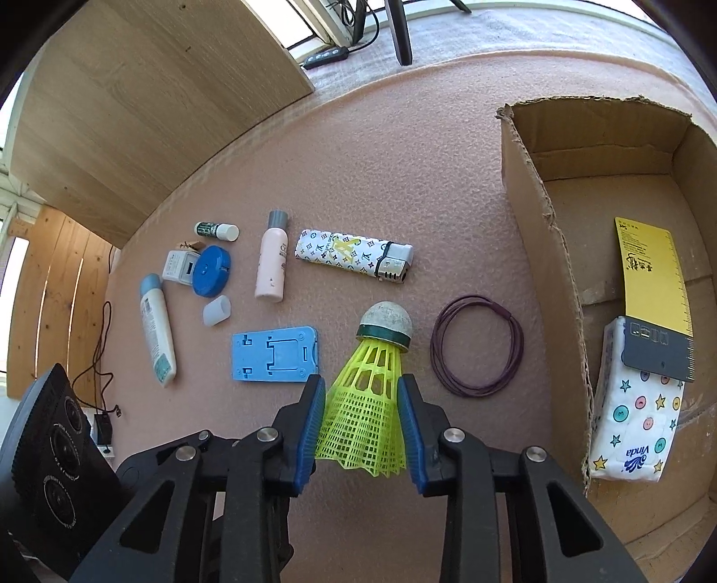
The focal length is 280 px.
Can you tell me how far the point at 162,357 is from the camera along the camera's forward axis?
232 millimetres

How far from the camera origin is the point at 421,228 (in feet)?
0.53

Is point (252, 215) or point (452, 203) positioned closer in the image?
point (452, 203)

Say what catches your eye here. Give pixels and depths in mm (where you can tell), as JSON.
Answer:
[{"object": "open cardboard box", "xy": [551, 287], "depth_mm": 93}, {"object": "tissue pack", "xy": [636, 430]}, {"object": "yellow ruler card", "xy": [652, 287]}, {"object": "small pink bottle", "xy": [272, 260], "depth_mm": 187}, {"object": "purple hair tie", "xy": [476, 345]}, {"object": "blue phone stand", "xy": [274, 354], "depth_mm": 185}]

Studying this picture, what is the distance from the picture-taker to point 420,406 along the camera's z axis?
0.09 meters

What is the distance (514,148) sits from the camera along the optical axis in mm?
86

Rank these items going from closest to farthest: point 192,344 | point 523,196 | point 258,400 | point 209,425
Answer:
point 523,196 → point 258,400 → point 209,425 → point 192,344

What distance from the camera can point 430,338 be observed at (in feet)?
0.49

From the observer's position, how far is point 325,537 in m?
0.15

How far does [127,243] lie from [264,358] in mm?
536

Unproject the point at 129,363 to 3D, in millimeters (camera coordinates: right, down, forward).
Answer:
(-367, 83, 321)

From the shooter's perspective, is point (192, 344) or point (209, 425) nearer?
point (209, 425)

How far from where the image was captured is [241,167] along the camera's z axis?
266 mm

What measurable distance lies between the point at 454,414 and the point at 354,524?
101 millimetres

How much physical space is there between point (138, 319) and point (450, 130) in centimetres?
45.9

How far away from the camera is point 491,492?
0.05 m

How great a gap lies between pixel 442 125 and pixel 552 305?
158 millimetres

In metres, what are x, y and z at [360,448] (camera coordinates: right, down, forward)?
(0.000, 0.056, 0.103)
